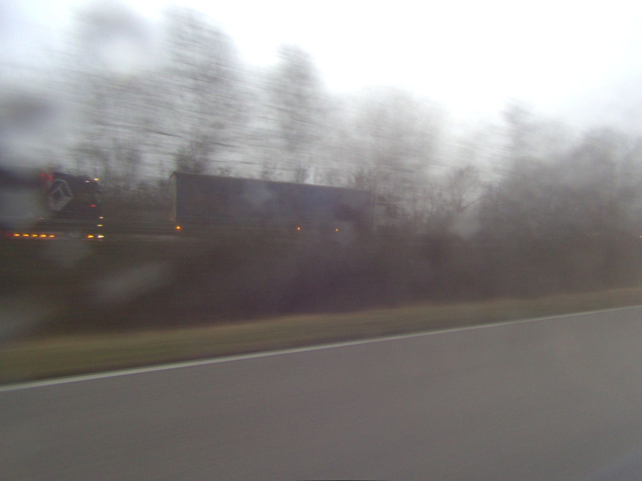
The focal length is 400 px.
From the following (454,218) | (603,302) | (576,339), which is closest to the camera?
(576,339)

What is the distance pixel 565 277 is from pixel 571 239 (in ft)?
12.1

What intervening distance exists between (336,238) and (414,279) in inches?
109

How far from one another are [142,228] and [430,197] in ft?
32.0

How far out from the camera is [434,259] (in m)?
12.3

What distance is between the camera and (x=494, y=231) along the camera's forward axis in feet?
52.1

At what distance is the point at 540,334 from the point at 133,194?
28.2 feet

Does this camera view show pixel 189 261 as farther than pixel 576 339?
Yes

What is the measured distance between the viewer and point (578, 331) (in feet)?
21.4

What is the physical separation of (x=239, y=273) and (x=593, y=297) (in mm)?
9801

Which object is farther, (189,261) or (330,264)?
(330,264)

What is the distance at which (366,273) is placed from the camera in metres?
11.1

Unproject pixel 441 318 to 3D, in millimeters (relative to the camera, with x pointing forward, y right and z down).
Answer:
(7574, 2363, 1468)

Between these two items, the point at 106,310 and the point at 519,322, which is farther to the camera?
the point at 106,310

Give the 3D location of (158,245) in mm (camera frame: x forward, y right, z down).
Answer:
(8832, -3520, 116)

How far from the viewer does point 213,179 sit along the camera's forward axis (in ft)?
32.9

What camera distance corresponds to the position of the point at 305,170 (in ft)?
40.5

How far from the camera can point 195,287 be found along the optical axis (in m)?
9.14

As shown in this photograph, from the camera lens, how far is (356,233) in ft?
36.1

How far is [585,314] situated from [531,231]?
769 centimetres

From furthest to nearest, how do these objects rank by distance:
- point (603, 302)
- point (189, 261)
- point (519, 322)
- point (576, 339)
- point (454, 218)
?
1. point (454, 218)
2. point (603, 302)
3. point (189, 261)
4. point (519, 322)
5. point (576, 339)

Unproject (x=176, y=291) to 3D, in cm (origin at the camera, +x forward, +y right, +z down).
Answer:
(905, -322, 110)

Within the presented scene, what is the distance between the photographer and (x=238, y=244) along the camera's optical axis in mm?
9758
